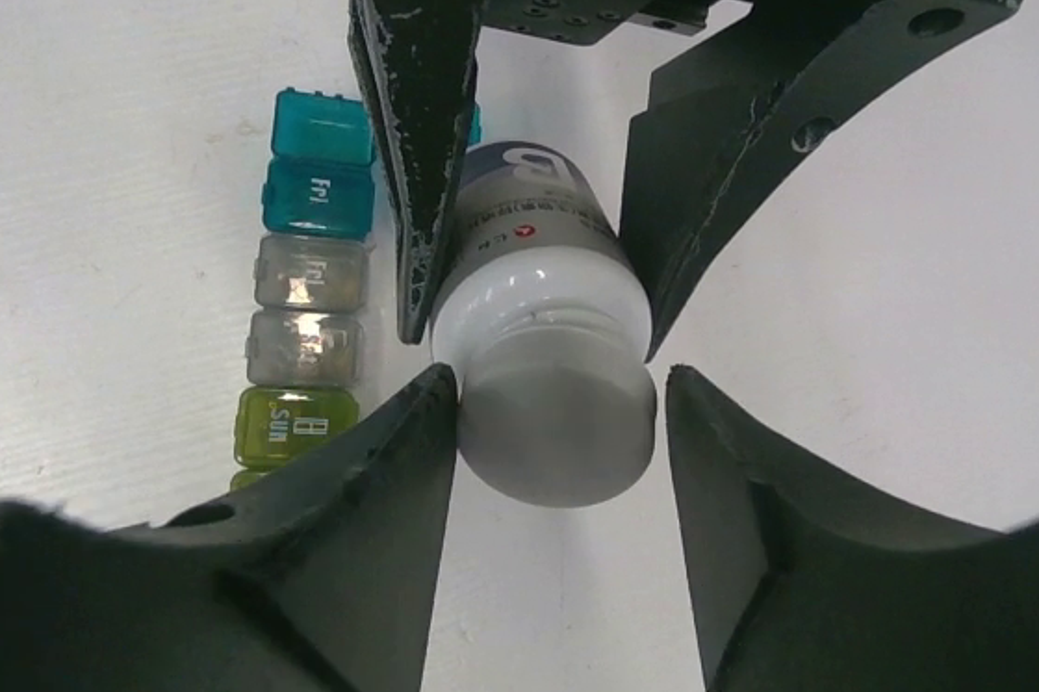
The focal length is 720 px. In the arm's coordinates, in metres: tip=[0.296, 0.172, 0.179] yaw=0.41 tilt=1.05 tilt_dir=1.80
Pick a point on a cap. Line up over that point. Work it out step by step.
Cap: at (557, 399)
Where the gripper would land: (563, 380)
Gap right in the image ≈ -0.005 m
Gap up in the image ≈ -0.004 m
Image right, in the arm's axes = (cos(yaw), sin(yaw)) = (cos(0.41), sin(0.41)) = (0.917, 0.399)
Image up, in the arm's axes = (-sin(yaw), cos(yaw)) = (-0.399, 0.917)
Move = gap right × image right + gap up × image up = -0.005 × (0.917, 0.399) + (-0.004) × (-0.399, 0.917) = (-0.003, -0.006) m
Target = tip + move = (0.296, 0.172) + (-0.003, -0.006) = (0.293, 0.166) m
Length of the move = √((-0.003)² + (-0.006)²) = 0.007 m
Lined up before the move (within 0.02 m)? 0.007 < 0.02, so yes
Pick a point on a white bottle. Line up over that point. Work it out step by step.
White bottle: at (540, 321)
Where the gripper would land: (563, 380)
Gap right in the image ≈ -0.007 m
Gap up in the image ≈ 0.011 m
Image right, in the arm's axes = (cos(yaw), sin(yaw)) = (cos(0.41), sin(0.41)) = (0.917, 0.399)
Image up, in the arm's axes = (-sin(yaw), cos(yaw)) = (-0.399, 0.917)
Move = gap right × image right + gap up × image up = -0.007 × (0.917, 0.399) + 0.011 × (-0.399, 0.917) = (-0.011, 0.007) m
Target = tip + move = (0.296, 0.172) + (-0.011, 0.007) = (0.285, 0.179) m
Length of the move = √((-0.011)² + 0.007²) = 0.013 m
Lined up before the move (within 0.02 m)? 0.013 < 0.02, so yes
